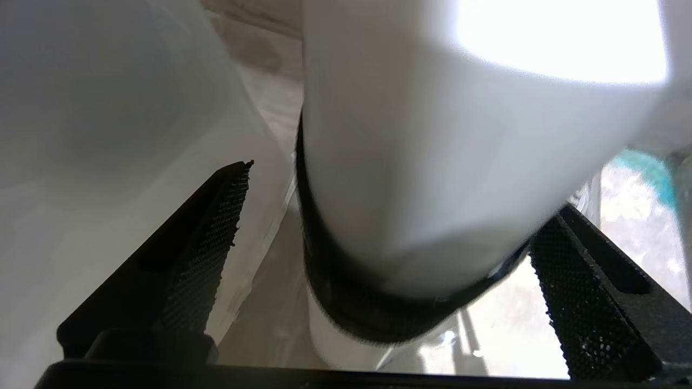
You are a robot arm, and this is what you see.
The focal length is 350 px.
**What's the depth to the surface at column 664, row 323? Report lengths in centimeters.**
6.7 centimeters

